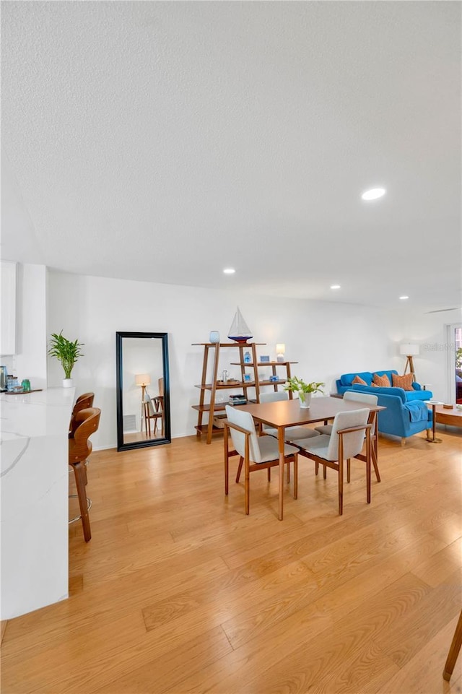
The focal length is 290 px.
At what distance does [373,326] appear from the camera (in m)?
7.36

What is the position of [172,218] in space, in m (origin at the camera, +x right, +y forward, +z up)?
(-0.46, 2.29, 1.02)

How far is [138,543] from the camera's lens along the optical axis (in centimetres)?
210

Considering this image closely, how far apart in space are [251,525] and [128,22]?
2840 millimetres

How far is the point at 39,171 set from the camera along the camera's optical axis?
5.45 ft

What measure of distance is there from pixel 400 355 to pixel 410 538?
272 inches

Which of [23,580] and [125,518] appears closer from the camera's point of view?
[23,580]

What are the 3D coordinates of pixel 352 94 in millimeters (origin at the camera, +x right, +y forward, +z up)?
(498, 1187, 1035)

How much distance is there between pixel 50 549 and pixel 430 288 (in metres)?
6.07

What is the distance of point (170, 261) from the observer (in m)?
3.38

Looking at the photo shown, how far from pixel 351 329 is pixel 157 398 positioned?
483 centimetres

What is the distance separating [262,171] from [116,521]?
9.14ft

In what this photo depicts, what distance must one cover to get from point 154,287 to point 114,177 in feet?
9.23

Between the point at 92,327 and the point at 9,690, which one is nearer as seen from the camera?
the point at 9,690

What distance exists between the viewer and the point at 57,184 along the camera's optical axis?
70.7 inches

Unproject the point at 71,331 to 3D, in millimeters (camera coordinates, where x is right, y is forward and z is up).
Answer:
(-2171, 3951, 207)

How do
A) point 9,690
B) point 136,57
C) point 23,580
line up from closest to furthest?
point 136,57 → point 9,690 → point 23,580

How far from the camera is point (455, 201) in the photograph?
2.10 meters

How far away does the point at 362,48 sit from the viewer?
1.01 m

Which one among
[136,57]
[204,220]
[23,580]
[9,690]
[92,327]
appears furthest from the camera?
[92,327]

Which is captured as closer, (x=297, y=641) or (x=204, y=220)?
(x=297, y=641)

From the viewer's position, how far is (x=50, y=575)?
1.63 meters

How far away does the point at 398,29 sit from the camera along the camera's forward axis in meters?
0.96
